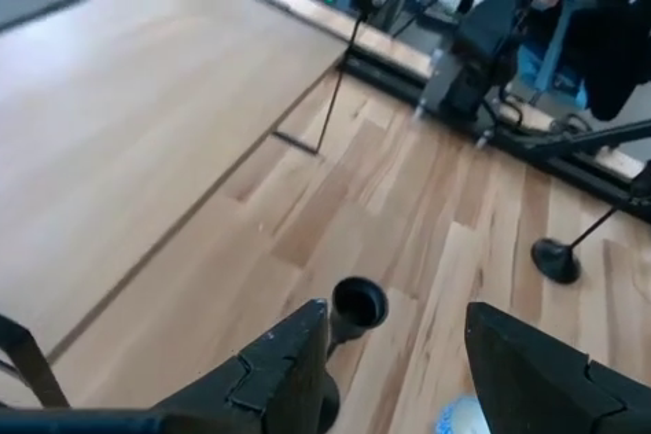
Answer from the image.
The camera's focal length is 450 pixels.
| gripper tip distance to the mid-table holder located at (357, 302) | 0.146 m |
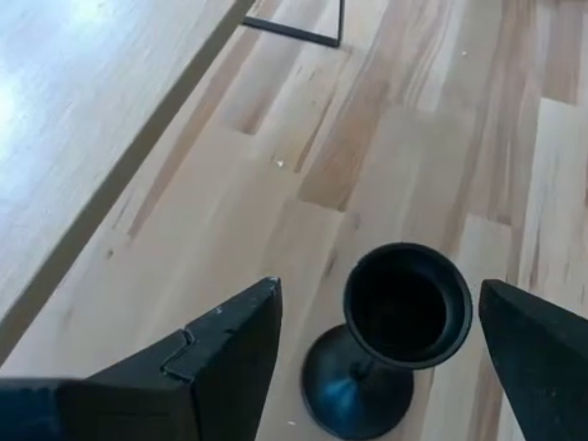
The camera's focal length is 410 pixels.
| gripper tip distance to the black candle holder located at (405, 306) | 0.014 m |
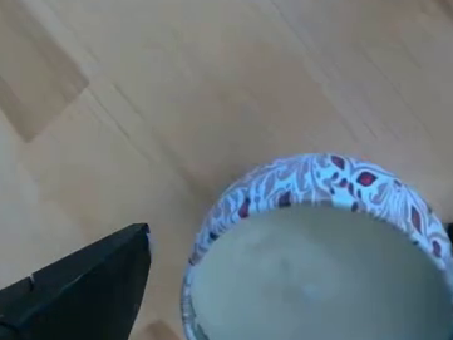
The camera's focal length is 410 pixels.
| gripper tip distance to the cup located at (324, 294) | 0.016 m |
